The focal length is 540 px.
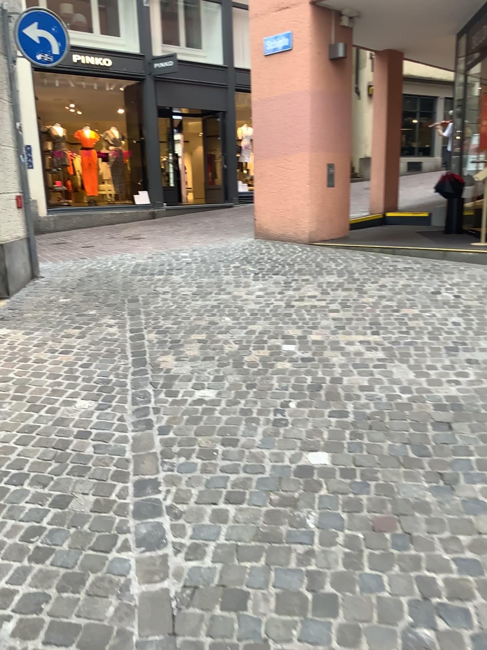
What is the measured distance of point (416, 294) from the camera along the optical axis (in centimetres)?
477

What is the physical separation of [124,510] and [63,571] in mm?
365

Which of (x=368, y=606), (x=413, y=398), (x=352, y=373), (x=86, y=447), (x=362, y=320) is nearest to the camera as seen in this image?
(x=368, y=606)

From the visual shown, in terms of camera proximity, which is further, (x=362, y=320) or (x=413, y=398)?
(x=362, y=320)

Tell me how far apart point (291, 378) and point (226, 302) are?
165 cm

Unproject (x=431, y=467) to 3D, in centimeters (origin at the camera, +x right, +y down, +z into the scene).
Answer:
(83, 66, 238)

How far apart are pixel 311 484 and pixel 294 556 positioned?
42cm

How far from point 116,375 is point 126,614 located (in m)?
1.88

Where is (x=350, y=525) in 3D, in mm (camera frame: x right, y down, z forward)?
(411, 793, 2059)

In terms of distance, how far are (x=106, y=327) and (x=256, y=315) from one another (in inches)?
47.9

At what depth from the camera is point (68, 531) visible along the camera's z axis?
210 cm

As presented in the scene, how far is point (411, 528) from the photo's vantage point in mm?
2027

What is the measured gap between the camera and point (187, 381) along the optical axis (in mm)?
3369

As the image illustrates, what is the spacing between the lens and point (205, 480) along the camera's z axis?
2.40m

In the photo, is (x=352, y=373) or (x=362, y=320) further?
(x=362, y=320)

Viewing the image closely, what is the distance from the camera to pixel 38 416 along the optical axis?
2945 mm

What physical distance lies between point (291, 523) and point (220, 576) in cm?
36

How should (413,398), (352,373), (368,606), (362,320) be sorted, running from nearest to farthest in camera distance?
(368,606) → (413,398) → (352,373) → (362,320)

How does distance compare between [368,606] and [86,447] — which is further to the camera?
[86,447]

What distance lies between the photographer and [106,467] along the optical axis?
251 centimetres

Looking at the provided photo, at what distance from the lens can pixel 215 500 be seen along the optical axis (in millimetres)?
2266

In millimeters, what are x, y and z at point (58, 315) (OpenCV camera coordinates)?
(-1575, -26, 4613)

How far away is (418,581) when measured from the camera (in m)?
1.79
